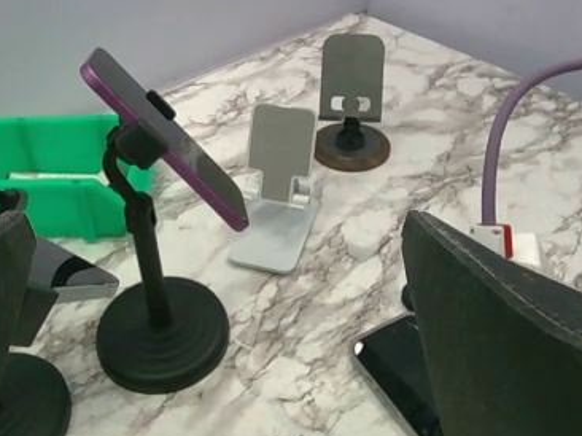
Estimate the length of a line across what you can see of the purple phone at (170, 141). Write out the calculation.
Real span ≈ 14.4 cm
Opposite edges: (88, 59), (247, 218)
Span in pixels = √((247 − 88)² + (218 − 59)²) = 225 px
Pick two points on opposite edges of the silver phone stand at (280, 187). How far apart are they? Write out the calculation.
Real span ≈ 15.5 cm
Opposite edges: (267, 270), (294, 109)
Span in pixels = √((294 − 267)² + (270 − 109)²) = 163 px
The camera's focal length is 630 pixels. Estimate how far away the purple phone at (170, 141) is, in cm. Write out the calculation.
Distance from the camera = focal length × real span / span in pixels = 630 × 14.4 / 225 = 40.3 cm
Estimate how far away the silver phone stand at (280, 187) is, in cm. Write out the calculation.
Distance from the camera = focal length × real span / span in pixels = 630 × 15.5 / 163 = 59.9 cm
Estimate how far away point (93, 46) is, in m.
0.785
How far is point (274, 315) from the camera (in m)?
0.544
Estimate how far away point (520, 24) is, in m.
0.869
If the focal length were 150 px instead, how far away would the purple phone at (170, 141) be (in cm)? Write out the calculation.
Distance from the camera = focal length × real span / span in pixels = 150 × 14.4 / 225 = 9.6 cm
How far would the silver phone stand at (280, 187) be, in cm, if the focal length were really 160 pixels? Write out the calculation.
Distance from the camera = focal length × real span / span in pixels = 160 × 15.5 / 163 = 15.2 cm
